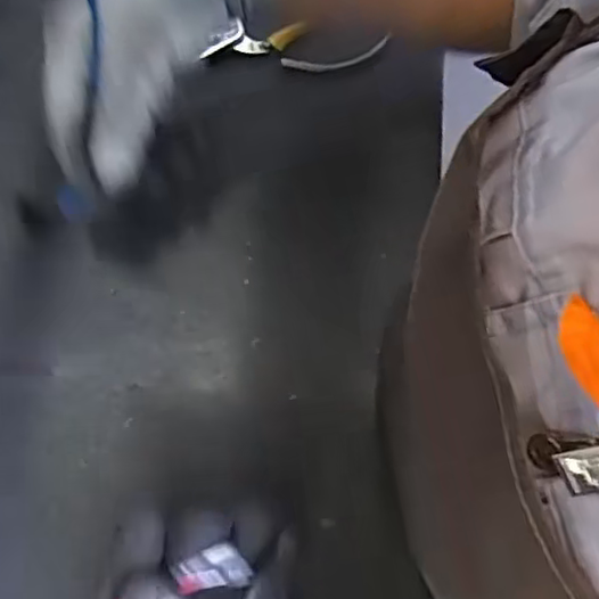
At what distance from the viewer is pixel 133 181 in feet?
1.183

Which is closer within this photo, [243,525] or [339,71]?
[243,525]

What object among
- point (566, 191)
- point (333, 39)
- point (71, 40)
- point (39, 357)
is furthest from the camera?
point (333, 39)

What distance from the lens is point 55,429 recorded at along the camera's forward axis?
39.4 cm

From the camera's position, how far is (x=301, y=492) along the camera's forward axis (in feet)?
1.281

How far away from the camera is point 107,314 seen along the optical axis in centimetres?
41.4

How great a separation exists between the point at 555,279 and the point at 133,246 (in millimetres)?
261

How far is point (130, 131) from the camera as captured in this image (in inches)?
13.72

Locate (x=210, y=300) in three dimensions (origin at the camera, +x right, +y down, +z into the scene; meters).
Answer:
(-0.052, 0.000, 0.421)

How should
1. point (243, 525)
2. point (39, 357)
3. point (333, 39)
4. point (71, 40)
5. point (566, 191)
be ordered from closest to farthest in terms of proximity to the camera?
point (566, 191)
point (243, 525)
point (71, 40)
point (39, 357)
point (333, 39)

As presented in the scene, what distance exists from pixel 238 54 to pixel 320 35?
56mm

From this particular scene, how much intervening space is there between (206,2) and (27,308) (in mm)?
198

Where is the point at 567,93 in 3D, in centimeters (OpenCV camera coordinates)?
(8.4, -6.5, 22.7)

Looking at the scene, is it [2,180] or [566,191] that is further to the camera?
[2,180]

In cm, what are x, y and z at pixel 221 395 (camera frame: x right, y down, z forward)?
(-4.4, 5.3, 40.5)

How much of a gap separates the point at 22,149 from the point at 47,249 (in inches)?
2.57

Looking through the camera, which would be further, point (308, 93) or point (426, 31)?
point (308, 93)

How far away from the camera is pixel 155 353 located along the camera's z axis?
409mm

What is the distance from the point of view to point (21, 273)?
411 millimetres

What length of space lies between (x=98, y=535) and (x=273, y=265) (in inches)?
6.89

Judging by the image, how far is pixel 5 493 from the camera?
0.381m

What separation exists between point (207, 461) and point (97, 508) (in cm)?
6.2

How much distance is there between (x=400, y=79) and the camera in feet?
1.557
